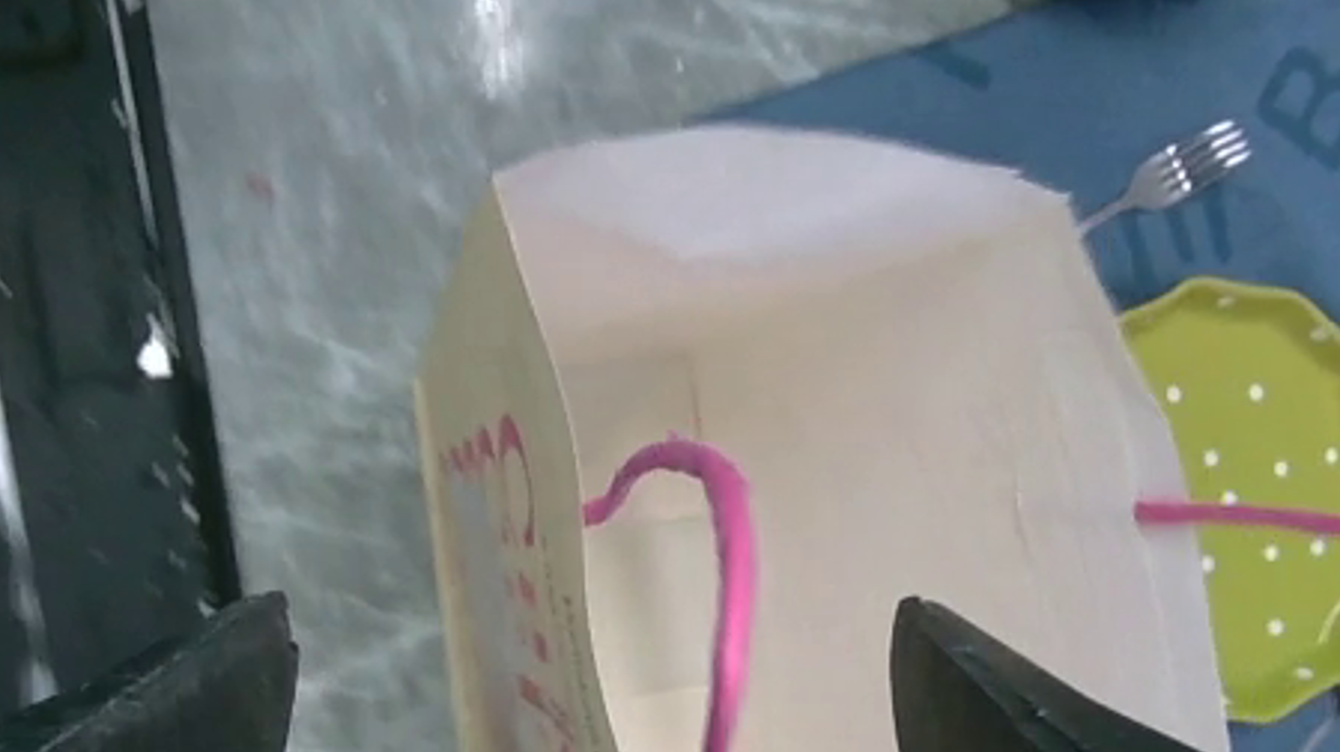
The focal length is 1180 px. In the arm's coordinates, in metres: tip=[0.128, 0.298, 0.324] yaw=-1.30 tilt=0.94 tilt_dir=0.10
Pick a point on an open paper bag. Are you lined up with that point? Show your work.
Open paper bag: at (846, 461)
Going straight down, the gripper lands at: (449, 568)
Error right in the picture ~ 0.114 m
Error up in the picture ~ 0.035 m
Picture right, in the arm's axes = (cos(yaw), sin(yaw)) = (cos(-1.30), sin(-1.30)) = (0.267, -0.964)
Picture up, in the arm's axes = (-sin(yaw), cos(yaw)) = (0.964, 0.267)
Move = error right * picture right + error up * picture up = 0.114 * (0.267, -0.964) + 0.035 * (0.964, 0.267) = (0.064, -0.101) m
Goal = tip + move = (0.128, 0.298) + (0.064, -0.101) = (0.192, 0.197) m
Distance to move = sqrt(0.064**2 + (-0.101)**2) = 0.120 m
Lined up (within 0.02 m)? 0.120 >= 0.02, so no
